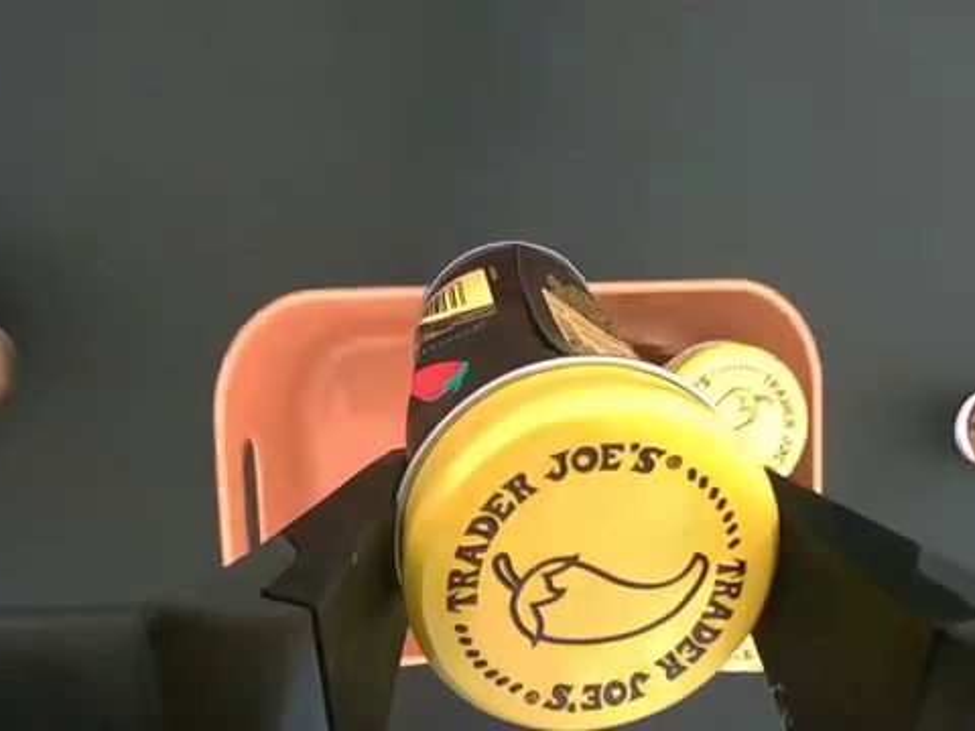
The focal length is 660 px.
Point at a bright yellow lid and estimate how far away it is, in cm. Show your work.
Position in the image: (590, 508)
Edges: (440, 676), (721, 420)
Apparent span = √((721 - 440)² + (676 - 420)²) = 380 px
Real span ≈ 4.6 cm
Distance = focal length · real span / apparent span = 660 · 4.6 / 380 = 8.0 cm
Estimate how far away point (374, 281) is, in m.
0.288
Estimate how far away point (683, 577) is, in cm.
8.0
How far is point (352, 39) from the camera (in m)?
0.278
